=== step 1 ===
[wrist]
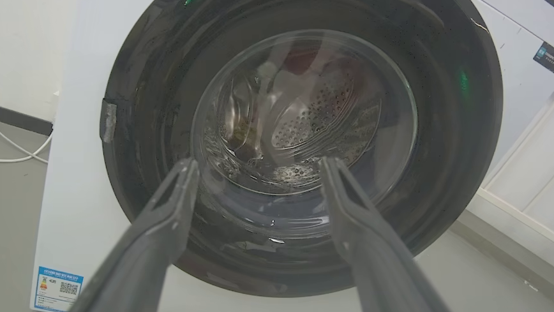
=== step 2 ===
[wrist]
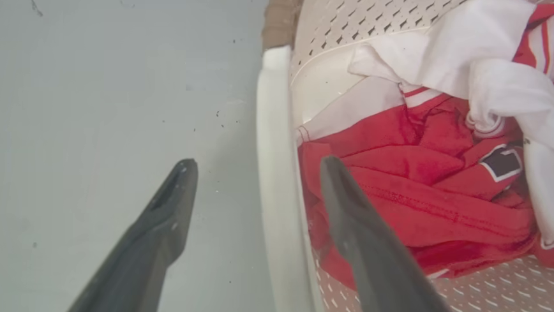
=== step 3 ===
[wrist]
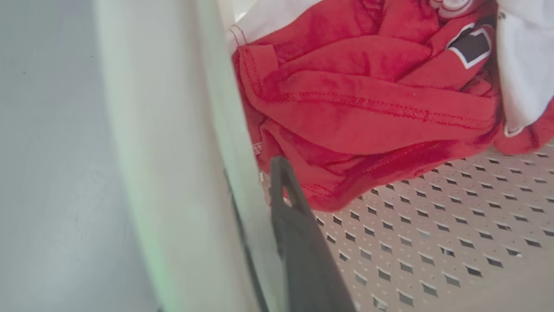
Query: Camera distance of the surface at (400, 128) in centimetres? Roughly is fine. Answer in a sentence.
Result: It's roughly 19 centimeters from the lens.
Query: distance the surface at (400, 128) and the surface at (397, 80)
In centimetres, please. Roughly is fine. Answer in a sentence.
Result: That's roughly 3 centimeters.
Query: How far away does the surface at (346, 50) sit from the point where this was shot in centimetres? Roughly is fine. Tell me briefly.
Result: About 19 centimeters from the camera.
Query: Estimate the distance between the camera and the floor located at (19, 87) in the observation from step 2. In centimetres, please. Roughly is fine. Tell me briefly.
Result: Looks like 26 centimeters.
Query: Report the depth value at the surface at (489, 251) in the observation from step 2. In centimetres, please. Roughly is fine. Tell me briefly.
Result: 21 centimeters or so.
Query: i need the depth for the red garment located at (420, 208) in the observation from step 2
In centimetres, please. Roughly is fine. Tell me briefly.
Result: Roughly 22 centimeters.
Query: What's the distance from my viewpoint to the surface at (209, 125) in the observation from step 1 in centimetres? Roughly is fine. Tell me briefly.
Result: 43 centimeters, roughly.
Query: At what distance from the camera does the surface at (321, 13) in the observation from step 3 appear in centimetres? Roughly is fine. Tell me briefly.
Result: 21 centimeters, roughly.
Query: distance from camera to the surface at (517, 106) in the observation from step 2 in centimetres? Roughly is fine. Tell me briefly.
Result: Estimated at 20 centimeters.
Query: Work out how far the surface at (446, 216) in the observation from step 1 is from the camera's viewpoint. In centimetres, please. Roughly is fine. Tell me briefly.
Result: Somewhere near 46 centimeters.
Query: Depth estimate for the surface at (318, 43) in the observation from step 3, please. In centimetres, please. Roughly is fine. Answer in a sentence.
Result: I'd estimate 21 centimeters.
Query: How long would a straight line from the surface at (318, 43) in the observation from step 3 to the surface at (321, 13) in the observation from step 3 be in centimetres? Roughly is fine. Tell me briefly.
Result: approx 2 centimeters
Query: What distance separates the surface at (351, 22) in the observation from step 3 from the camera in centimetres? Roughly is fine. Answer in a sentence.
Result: It's 21 centimeters away.
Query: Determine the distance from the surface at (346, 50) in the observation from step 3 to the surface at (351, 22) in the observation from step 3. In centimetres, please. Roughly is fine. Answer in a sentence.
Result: The distance is about 3 centimeters.
